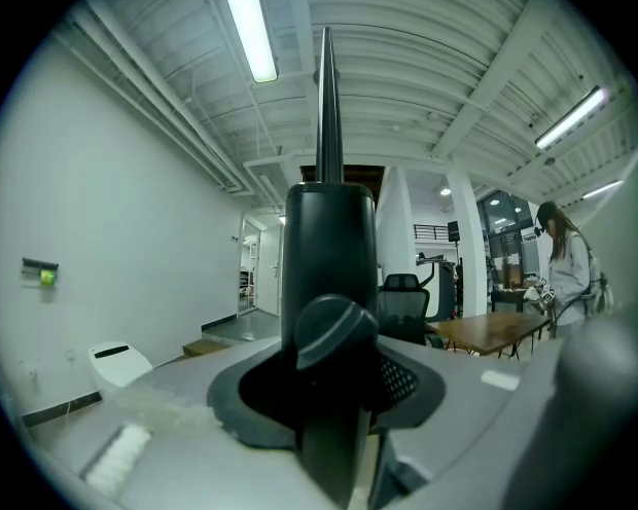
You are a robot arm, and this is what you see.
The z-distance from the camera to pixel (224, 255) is 7.9 ft.
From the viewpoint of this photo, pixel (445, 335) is 2.6 ft away.
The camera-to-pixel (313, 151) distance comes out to 5.6 ft.
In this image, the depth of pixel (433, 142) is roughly 5.0 ft.
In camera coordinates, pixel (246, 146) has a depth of 5.9 ft.
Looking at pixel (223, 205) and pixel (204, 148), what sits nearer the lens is pixel (204, 148).
